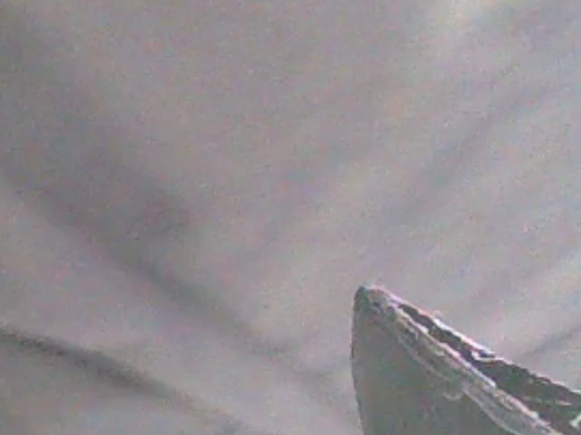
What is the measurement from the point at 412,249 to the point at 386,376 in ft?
0.463

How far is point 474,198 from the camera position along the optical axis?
0.904ft

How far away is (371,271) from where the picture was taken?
0.265 meters

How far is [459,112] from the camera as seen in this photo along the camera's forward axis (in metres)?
0.255

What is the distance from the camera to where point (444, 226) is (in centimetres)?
27.4

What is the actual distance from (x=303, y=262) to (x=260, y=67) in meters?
0.063

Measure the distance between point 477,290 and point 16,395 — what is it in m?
0.159

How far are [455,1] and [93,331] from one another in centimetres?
13.1

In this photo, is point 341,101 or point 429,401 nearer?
point 429,401

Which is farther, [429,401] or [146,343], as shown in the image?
[146,343]

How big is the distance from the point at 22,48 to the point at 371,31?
9.4cm

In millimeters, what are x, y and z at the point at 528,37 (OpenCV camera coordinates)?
(68, -52, 258)

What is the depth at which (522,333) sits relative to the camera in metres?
0.322

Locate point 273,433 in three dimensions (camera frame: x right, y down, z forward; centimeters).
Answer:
(-0.6, 6.9, 27.2)

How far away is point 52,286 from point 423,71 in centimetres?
11.7

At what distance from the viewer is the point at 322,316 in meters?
0.261

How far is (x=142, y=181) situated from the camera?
0.205 metres

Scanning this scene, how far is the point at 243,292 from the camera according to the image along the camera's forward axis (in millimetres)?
239

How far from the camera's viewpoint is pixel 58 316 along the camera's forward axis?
20.8 cm

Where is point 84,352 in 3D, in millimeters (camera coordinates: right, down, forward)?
(-54, 36, 217)
